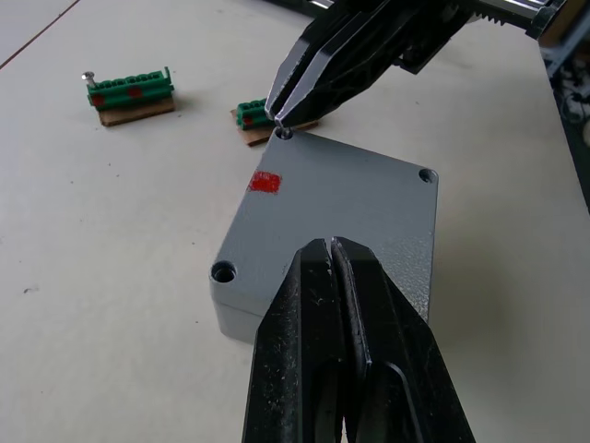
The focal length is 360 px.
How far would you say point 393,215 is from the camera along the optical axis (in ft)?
0.450

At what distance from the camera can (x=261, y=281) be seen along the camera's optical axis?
0.383ft

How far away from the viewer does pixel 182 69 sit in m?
0.253

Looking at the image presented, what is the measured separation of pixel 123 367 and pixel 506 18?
0.663ft

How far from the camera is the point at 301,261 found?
0.079 metres

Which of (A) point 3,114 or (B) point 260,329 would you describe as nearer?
(B) point 260,329

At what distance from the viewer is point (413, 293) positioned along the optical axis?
113 millimetres

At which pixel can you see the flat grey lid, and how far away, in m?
(332, 202), 0.136 m

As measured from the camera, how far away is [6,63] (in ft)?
0.767

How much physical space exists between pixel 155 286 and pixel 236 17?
23.5cm

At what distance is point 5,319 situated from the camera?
15.1 centimetres

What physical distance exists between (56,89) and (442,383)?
0.877 feet

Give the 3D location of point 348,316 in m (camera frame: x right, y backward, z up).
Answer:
(0.010, -0.067, -0.018)

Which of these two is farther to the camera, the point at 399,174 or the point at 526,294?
the point at 526,294

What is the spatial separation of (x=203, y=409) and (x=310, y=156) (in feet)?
0.357

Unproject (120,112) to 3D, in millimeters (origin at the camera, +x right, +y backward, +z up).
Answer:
(-107, -219, 66)

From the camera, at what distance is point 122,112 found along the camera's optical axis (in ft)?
0.718

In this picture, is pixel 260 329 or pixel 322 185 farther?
pixel 322 185
